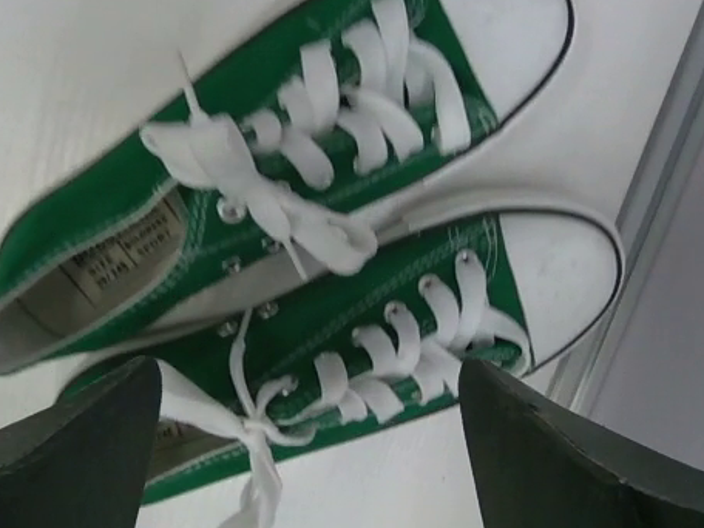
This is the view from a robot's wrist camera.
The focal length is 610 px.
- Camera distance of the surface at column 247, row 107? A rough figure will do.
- approx. 21 cm
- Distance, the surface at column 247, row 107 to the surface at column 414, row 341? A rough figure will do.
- approx. 10 cm
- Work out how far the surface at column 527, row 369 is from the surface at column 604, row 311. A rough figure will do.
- approx. 4 cm
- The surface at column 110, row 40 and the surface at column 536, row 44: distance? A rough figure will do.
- approx. 17 cm
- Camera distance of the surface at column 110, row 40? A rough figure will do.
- approx. 24 cm
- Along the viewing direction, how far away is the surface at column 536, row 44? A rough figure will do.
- approx. 24 cm
